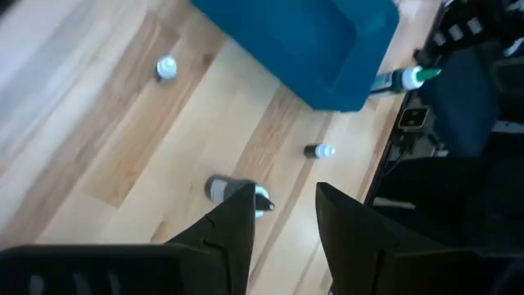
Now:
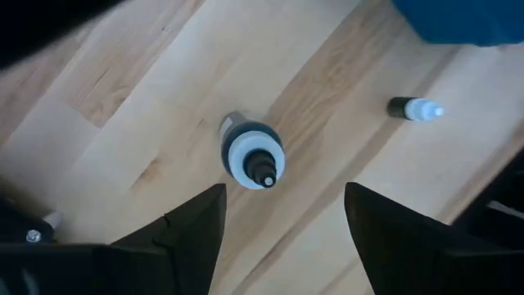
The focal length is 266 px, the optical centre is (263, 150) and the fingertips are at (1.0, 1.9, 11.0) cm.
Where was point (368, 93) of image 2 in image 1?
[291, 145]
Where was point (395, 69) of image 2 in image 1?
[302, 129]
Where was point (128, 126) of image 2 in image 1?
[139, 201]
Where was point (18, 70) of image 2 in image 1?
[49, 180]
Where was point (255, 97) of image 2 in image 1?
[224, 162]
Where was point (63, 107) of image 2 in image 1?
[87, 199]
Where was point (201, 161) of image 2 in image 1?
[193, 216]
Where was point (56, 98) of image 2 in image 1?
[81, 193]
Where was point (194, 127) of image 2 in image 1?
[186, 192]
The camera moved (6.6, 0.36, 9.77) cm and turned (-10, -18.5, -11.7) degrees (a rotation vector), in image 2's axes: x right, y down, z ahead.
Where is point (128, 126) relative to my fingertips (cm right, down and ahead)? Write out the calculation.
Same point in image 1: (139, 201)
Lens distortion: small
Corrected for the turn = (139, 201) rotated by (10, 18.5, 11.7) degrees = (231, 136)
Disparity in x = 231 − 128 = 103 px
Pixels from centre = 231 − 263 = -32 px
Depth = (focal length × move right − pixels from centre × move ahead) / disparity = (266 × 6.6 − (-32) × 9.77) / 103 = (1755.6 − (-312.64)) / 103 = 2068.24 / 103 = 20.1 cm
Right of the camera = (x − centre x) × depth / focal length = (128 − 263) × 20.1 / 266 = -10.2 cm
Down from the camera = (y − centre y) × depth / focal length = (126 − 150) × 20.1 / 266 = -1.8 cm
From the fingertips = (right, down, depth) − fingertips = (-10.2, -1.8, 20.1) − (1.0, 1.9, 11.0) = (-11.2, -3.7, 9.1) cm
Between the fingers? no
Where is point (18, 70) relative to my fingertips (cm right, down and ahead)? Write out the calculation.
Same point in image 1: (49, 180)
Lens distortion: small
Corrected for the turn = (49, 180) rotated by (10, 18.5, 11.7) degrees = (166, 103)
Disparity in x = 166 − 18 = 148 px
Pixels from centre = 166 − 263 = -97 px
Depth = (focal length × move right − pixels from centre × move ahead) / disparity = (266 × 6.6 − (-97) × 9.77) / 148 = (1755.6 − (-947.69)) / 148 = 2703.29 / 148 = 18.3 cm
Right of the camera ≈ -17.1 cm
Down from the camera ≈ -5.5 cm
From the fingertips = (right, down, depth) − fingertips = (-17.1, -5.5, 18.3) − (1.0, 1.9, 11.0) = (-18.1, -7.4, 7.3) cm
Between the fingers? no
